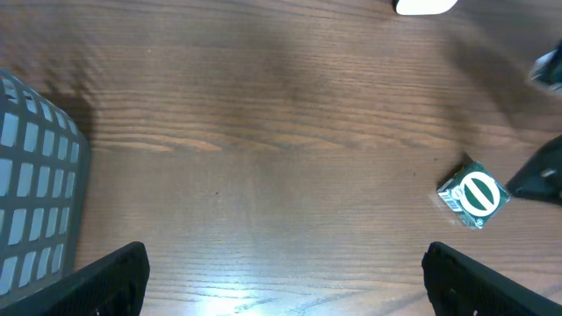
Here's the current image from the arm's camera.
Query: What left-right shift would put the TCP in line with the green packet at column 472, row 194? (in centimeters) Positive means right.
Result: +24
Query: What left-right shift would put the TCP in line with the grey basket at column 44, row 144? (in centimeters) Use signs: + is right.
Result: -21
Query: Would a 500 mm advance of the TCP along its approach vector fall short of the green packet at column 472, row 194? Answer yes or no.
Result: No.
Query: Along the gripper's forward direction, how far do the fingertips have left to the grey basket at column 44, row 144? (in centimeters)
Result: 16
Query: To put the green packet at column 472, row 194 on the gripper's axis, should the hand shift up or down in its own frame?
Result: down
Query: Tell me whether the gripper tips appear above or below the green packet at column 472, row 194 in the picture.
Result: Below.
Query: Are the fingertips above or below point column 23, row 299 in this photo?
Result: Above.
